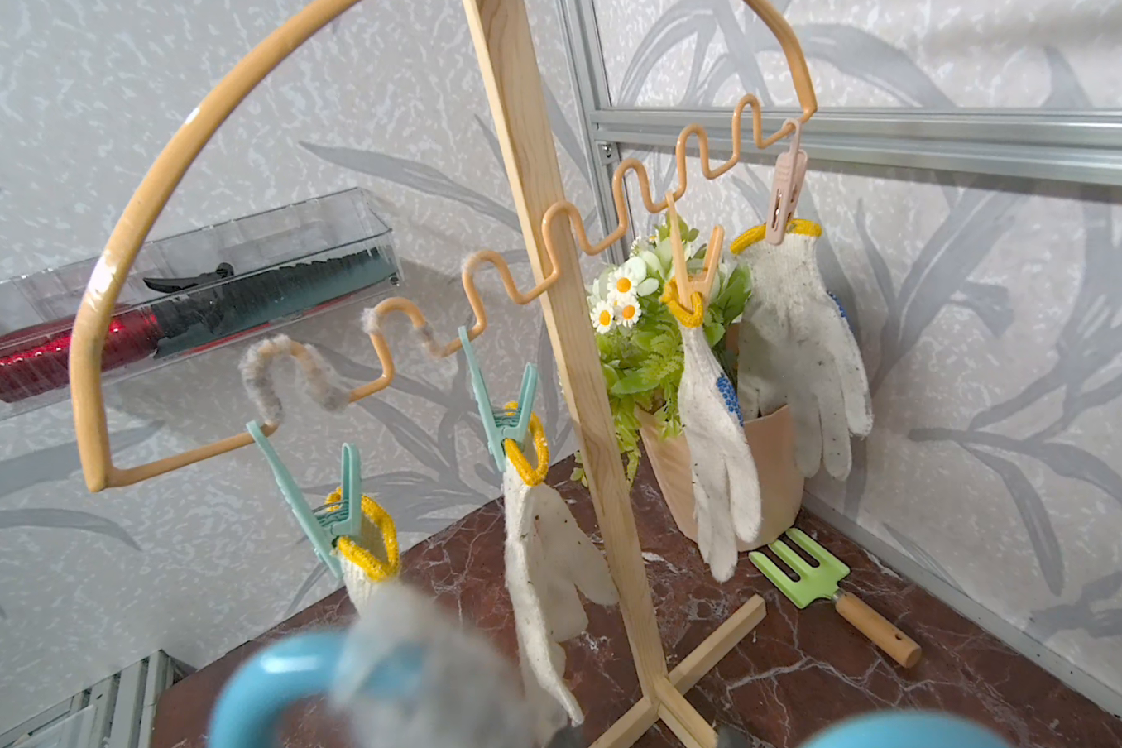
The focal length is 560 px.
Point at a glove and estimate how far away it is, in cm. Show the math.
Pixel: (801, 365)
Edge pixels: (771, 246), (821, 465)
Span in the image = √((821 − 771)² + (465 − 246)²) = 225 px
Actual span ≈ 19.3 cm
Distance from the camera = focal length × actual span ÷ span in the image = 560 × 19.3 ÷ 225 = 48.0 cm
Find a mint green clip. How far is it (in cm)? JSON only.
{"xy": [503, 424], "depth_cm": 29.0}
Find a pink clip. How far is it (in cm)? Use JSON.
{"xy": [789, 162], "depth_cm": 37.8}
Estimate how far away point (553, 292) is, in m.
0.295
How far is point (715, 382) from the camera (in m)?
0.349
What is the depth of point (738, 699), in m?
0.504
